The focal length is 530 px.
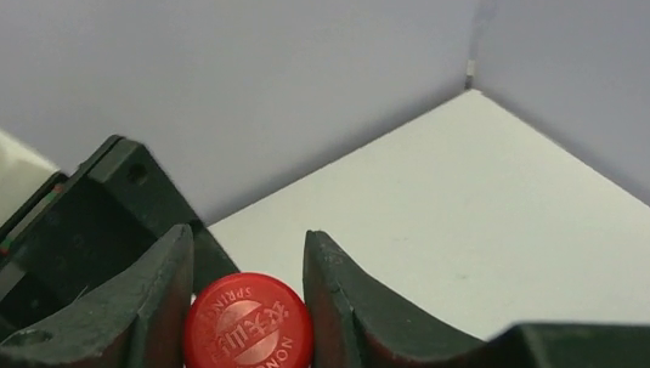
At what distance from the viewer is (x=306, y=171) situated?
2.939ft

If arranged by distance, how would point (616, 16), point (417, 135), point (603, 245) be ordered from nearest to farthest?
point (616, 16), point (603, 245), point (417, 135)

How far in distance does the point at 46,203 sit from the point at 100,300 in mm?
113

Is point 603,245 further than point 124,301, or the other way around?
point 603,245

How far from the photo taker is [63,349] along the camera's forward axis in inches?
2.46

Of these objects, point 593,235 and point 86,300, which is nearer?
point 86,300

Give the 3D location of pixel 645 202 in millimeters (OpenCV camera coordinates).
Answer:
(449, 25, 803)

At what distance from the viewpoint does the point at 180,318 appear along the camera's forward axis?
116 millimetres

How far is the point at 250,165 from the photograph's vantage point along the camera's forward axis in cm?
81.3

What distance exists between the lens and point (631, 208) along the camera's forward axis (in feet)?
2.604

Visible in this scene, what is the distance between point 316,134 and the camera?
85.3 cm

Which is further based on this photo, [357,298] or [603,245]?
[603,245]

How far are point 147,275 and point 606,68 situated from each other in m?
0.782

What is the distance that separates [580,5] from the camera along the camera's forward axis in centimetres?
73.0

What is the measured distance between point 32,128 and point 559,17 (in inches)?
27.95

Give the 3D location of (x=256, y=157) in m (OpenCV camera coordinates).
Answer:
(-0.107, -0.041, 0.810)

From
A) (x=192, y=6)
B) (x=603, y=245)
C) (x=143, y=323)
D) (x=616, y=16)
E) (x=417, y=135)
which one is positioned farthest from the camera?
(x=417, y=135)

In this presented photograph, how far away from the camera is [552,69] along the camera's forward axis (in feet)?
2.709

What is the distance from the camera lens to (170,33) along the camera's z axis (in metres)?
0.603

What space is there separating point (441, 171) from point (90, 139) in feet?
1.752

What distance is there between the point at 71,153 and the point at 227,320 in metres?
0.589

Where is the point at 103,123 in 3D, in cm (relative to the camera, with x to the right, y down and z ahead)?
(-27.4, -7.5, 62.3)

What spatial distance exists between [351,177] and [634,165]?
0.398m
